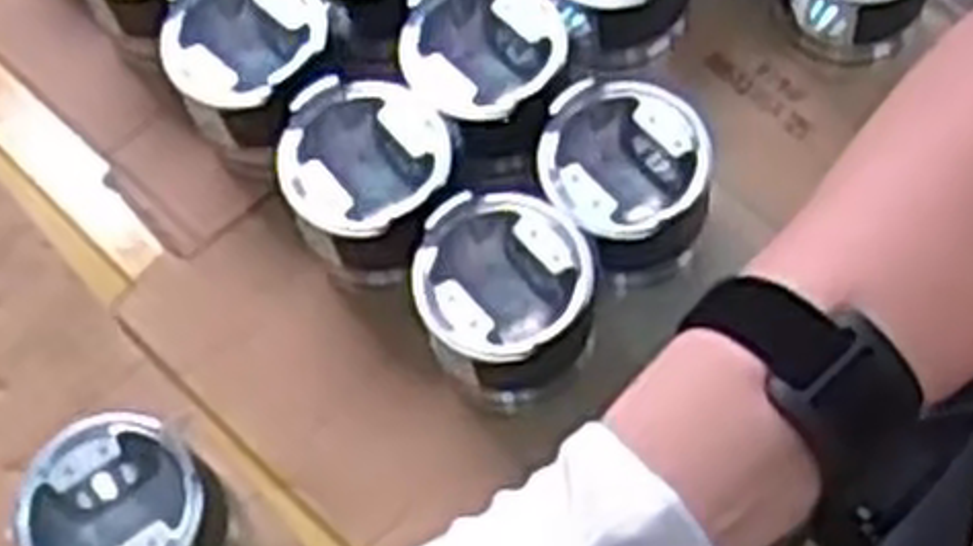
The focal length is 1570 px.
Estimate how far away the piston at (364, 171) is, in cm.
96.0
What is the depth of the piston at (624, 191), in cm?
95.0
